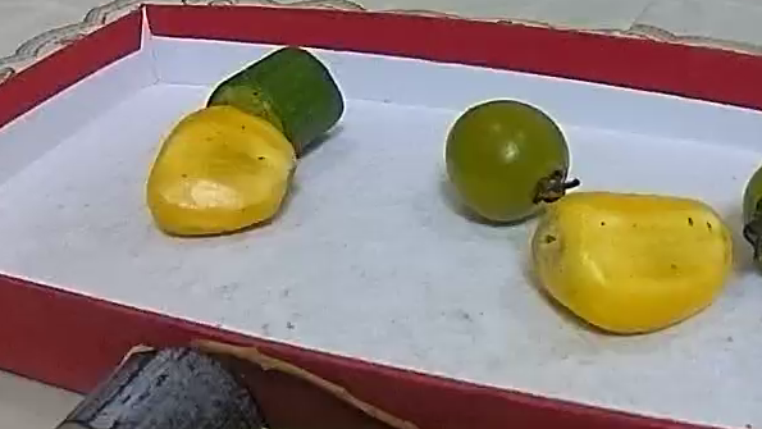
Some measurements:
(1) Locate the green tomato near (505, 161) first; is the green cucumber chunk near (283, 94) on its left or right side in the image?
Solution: Left
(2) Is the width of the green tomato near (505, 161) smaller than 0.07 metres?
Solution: Yes
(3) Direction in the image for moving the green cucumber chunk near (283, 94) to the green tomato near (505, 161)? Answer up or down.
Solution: Down
